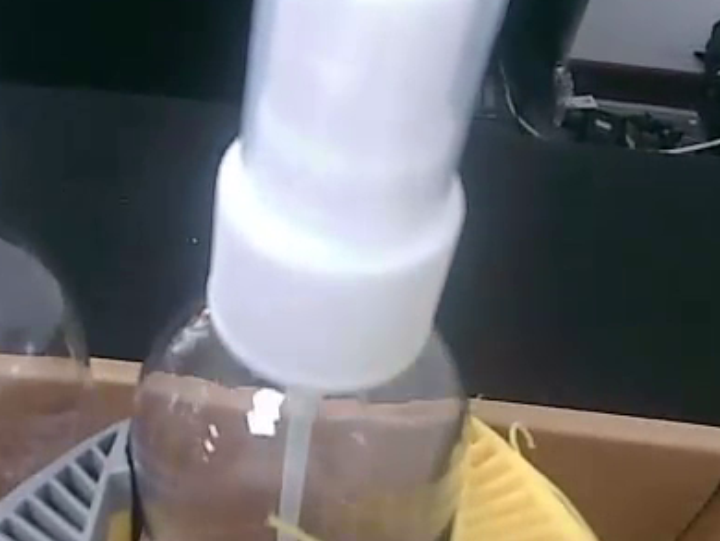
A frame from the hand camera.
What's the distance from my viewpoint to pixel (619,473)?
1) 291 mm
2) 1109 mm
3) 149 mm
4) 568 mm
3) 149 mm

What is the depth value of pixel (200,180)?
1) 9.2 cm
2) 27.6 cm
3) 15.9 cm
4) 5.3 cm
2) 27.6 cm

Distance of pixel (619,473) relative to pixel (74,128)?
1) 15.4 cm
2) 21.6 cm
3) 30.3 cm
2) 21.6 cm

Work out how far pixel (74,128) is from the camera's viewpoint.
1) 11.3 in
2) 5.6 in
1) 11.3 in

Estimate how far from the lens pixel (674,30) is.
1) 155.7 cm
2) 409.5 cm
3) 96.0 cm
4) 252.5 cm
1) 155.7 cm

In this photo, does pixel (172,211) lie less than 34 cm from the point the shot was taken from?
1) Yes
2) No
1) Yes

